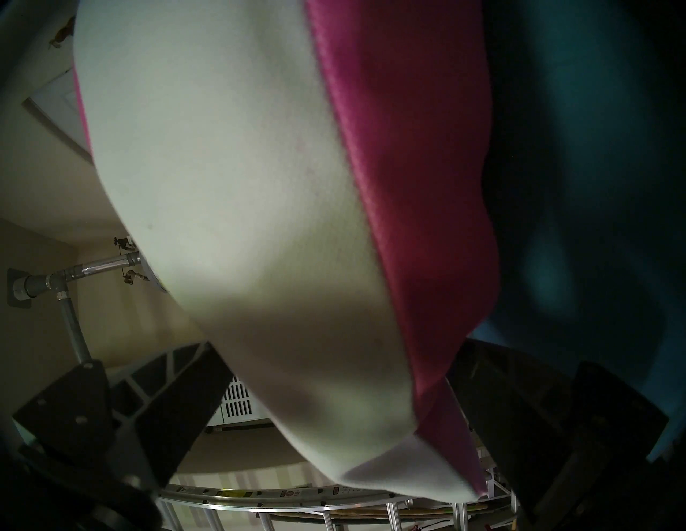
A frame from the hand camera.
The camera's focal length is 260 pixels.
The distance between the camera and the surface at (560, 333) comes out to 8.1 centimetres.
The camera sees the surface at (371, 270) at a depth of 4.4 centimetres.
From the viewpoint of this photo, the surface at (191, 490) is 112.1 centimetres away.
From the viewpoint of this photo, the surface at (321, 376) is 5.7 centimetres away.
